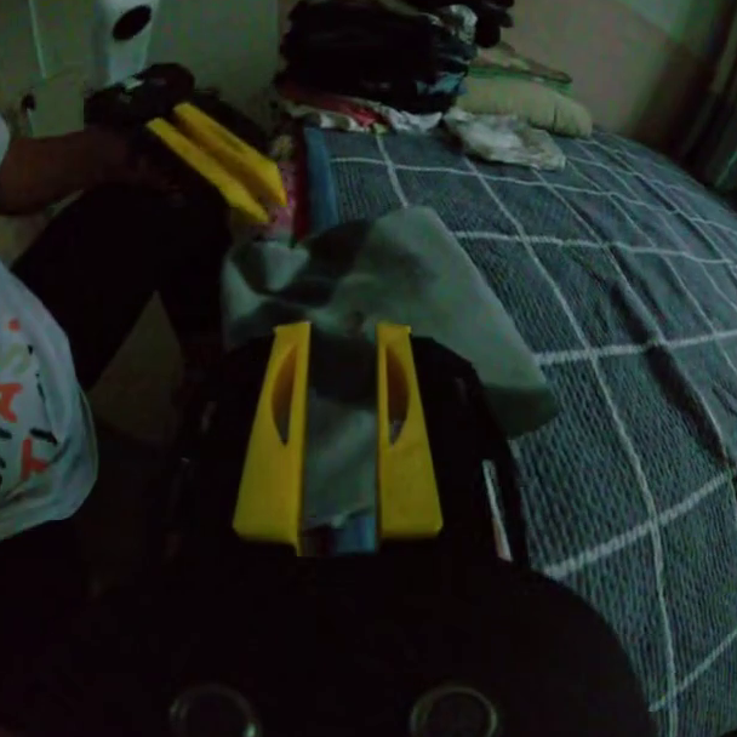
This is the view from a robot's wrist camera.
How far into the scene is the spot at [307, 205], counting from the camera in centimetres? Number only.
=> 49.5
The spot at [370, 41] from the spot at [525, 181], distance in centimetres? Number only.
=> 47.5
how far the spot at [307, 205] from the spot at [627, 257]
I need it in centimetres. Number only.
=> 61.3
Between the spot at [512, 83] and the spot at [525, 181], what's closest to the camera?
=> spot at [525, 181]
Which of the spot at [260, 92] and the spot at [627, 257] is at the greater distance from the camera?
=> spot at [260, 92]
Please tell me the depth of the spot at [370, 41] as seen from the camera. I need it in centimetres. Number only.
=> 52.7
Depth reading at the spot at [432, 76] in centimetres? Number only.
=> 58.6
